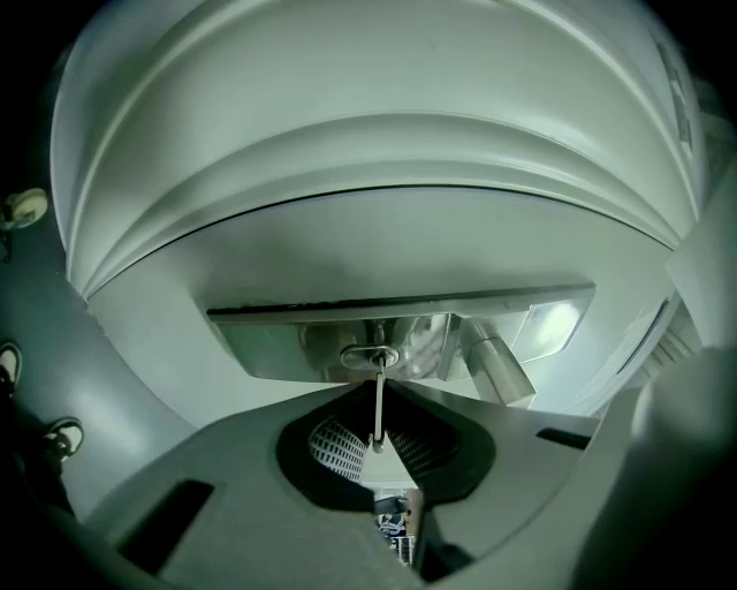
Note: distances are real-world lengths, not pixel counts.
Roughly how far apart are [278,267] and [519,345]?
0.170 meters

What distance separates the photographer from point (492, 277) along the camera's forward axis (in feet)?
0.298

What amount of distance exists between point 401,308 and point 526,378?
8.0cm

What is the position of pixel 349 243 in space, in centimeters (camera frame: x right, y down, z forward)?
(-1.2, -2.5, 8.4)

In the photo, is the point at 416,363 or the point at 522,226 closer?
the point at 522,226

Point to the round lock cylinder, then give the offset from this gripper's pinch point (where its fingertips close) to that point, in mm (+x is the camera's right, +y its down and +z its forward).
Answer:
(371, 358), offset (-10, -8, 7)

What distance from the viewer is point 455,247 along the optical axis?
0.083 metres

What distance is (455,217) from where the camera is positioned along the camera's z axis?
0.076 m

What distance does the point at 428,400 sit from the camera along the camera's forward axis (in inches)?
2.95

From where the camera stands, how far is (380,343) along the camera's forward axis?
0.103 metres

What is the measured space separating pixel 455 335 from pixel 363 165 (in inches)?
3.99

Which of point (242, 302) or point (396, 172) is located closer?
point (396, 172)

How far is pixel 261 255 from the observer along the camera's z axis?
3.40 inches

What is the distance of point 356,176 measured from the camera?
6.7 cm

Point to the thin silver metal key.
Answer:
[379, 414]

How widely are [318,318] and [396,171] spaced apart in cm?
8.5

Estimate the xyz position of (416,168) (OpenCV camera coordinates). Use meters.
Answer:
(0.018, -0.054, 0.064)

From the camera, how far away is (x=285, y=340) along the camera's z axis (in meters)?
0.105

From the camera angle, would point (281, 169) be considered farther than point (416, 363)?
No
